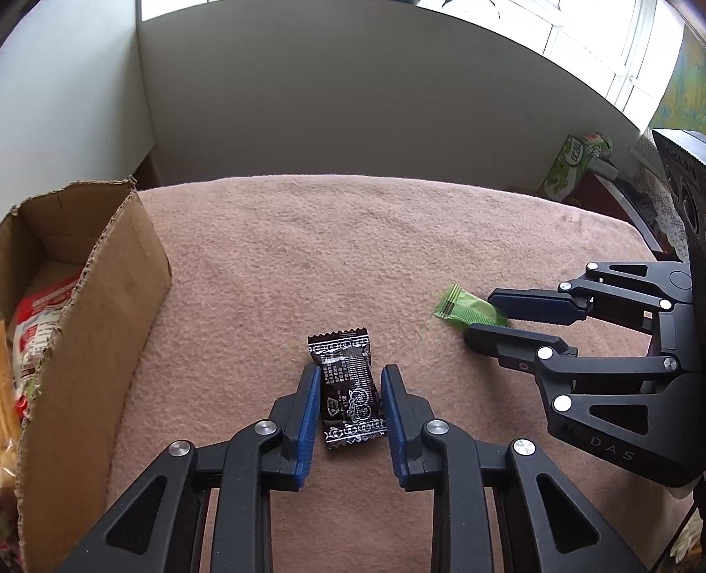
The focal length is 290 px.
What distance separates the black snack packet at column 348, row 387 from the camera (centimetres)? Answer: 11.2
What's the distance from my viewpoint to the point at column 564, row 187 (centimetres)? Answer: 67.1
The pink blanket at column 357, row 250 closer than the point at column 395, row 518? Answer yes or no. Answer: no
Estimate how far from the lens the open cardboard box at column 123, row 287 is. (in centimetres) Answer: 9.3
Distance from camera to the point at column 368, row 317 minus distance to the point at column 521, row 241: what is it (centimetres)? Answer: -5.8
